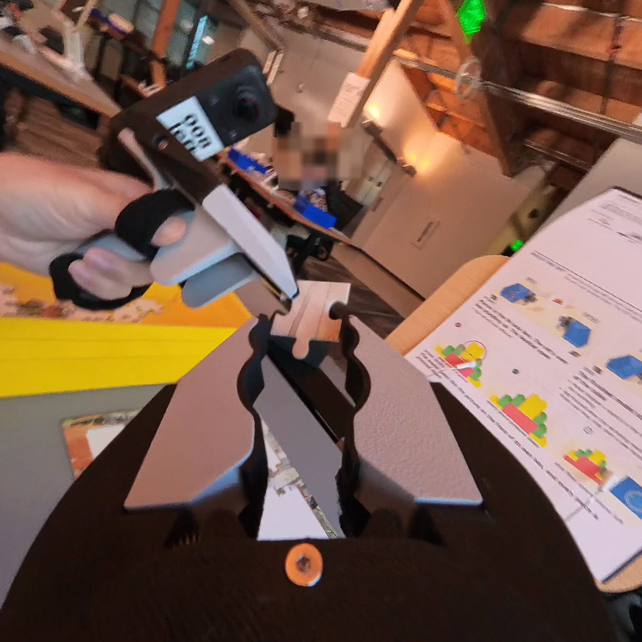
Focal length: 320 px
Which is closer to the camera if you compare the yellow bin at pixel (74, 350) and the stand at pixel (483, 274)?
Answer: yellow bin
How far is it from the stand at pixel (483, 274) over to the yellow bin at pixel (74, 350) in mm?
Answer: 481
Is the spot at (135, 575) set back farther from the camera than the spot at (512, 67)?
Answer: No.
How far away from the viewer does the spot at (146, 370) sit in mm?
Answer: 349
What's the additional depth of the spot at (613, 81) compared with the spot at (17, 41) in mm?
Answer: 2652
How far is the spot at (189, 147) from me, looking through this camera in mm?
Answer: 238
What's the camera depth reading for the spot at (9, 65) in mm?
Answer: 1055
